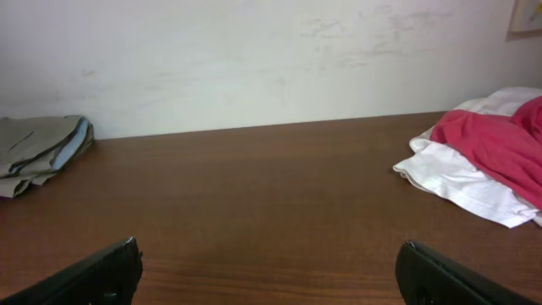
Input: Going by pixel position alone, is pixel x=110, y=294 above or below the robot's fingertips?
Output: below
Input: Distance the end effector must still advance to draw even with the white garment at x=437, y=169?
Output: ~26.8 centimetres
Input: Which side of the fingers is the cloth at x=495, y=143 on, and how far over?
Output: right: 31.9 centimetres
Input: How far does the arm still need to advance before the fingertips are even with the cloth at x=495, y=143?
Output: ~28.5 centimetres
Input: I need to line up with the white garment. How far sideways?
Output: right: 23.5 centimetres
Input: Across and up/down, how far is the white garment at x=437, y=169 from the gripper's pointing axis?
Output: right: 23.5 centimetres, down: 11.1 centimetres
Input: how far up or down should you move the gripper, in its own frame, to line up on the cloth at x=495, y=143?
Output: down: 7.8 centimetres
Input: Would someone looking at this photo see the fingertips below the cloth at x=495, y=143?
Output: yes
